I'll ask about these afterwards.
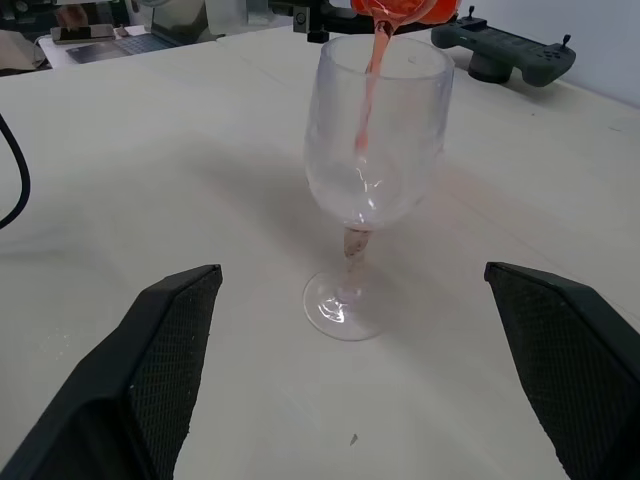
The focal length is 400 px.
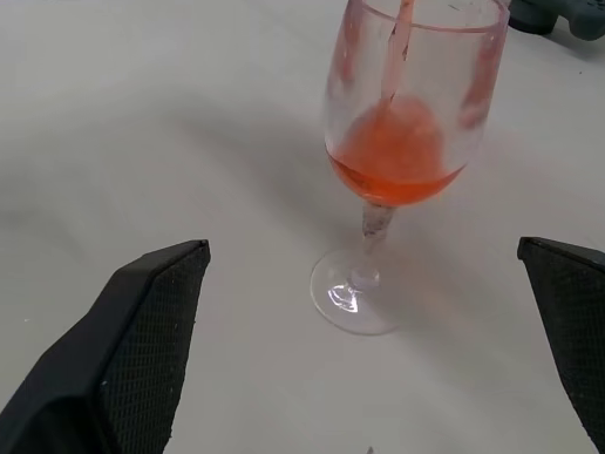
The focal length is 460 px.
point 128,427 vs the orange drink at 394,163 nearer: point 128,427
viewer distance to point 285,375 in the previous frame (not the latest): 240 millimeters
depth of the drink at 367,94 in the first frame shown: 167 millimeters
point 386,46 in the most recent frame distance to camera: 163 millimeters
